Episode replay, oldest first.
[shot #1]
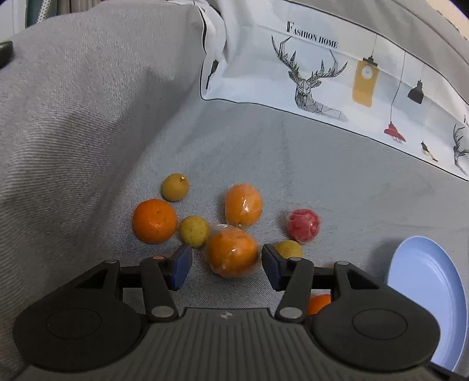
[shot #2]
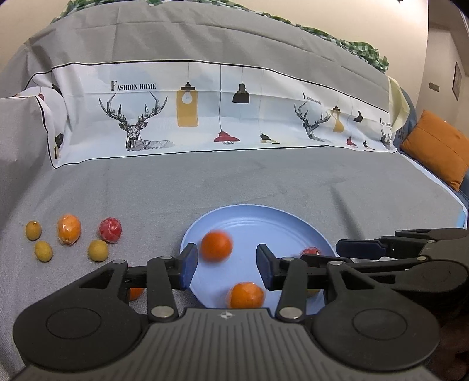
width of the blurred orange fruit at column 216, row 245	3.7 cm
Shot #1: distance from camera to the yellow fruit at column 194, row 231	18.1 cm
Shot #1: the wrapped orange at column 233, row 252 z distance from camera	15.3 cm
